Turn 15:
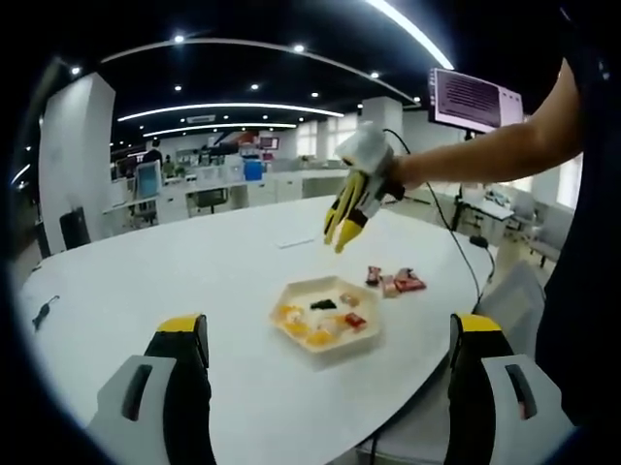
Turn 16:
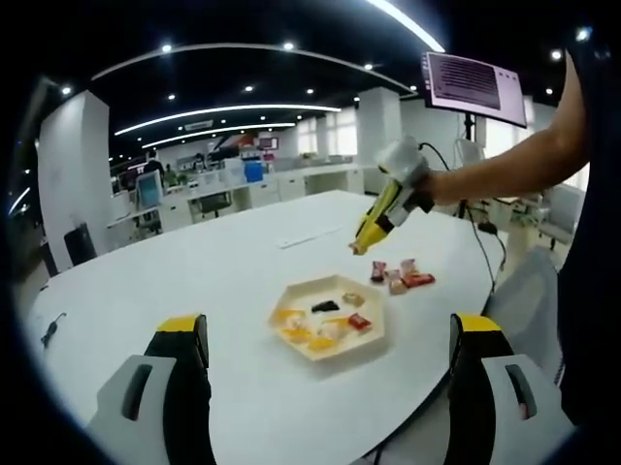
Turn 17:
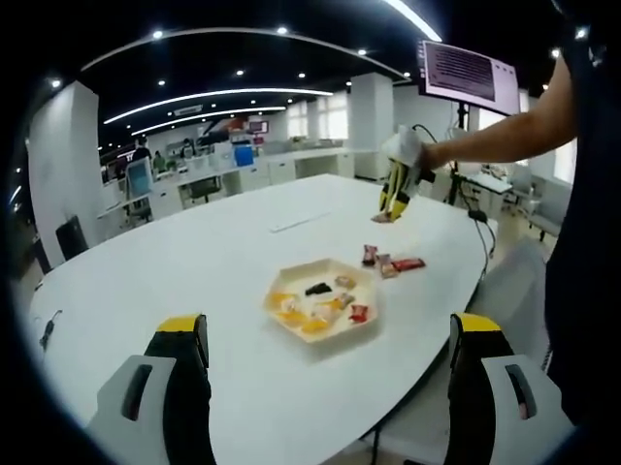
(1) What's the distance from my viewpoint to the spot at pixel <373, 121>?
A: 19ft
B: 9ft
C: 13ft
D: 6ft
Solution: C
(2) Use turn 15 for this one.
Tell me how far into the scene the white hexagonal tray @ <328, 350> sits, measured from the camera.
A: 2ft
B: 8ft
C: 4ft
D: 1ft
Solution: D
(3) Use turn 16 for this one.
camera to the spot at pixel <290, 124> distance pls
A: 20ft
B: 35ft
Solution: A
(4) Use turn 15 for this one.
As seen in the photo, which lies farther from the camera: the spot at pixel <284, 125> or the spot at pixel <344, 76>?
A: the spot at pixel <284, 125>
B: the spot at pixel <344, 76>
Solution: A
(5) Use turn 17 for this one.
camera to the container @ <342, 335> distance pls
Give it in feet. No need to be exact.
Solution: 1ft
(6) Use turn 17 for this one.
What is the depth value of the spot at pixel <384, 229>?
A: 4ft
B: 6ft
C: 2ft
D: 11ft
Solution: C
